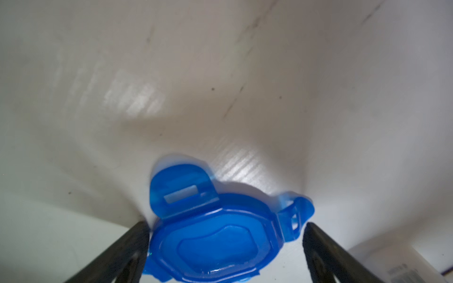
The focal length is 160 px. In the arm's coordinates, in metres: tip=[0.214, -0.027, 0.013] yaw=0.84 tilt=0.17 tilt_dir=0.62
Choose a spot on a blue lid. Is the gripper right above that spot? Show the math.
Blue lid: pixel (219, 235)
Spot straight below the gripper: (225, 230)
Gap right in the picture ≈ -0.004 m
Gap up in the picture ≈ 0.002 m
Picture right, in the arm's axes = (cos(yaw), sin(yaw)) = (cos(0.84), sin(0.84)) = (0.667, 0.745)
Picture up, in the arm's axes = (-sin(yaw), cos(yaw)) = (-0.745, 0.667)
Move = gap right × picture right + gap up × picture up = -0.004 × (0.667, 0.745) + 0.002 × (-0.745, 0.667) = (-0.004, -0.002) m
New position = tip + move = (0.214, -0.027) + (-0.004, -0.002) = (0.210, -0.029) m
Distance to move = √((-0.004)² + (-0.002)²) = 0.004 m
Lined up (within 0.02 m)? 0.004 < 0.02, so yes
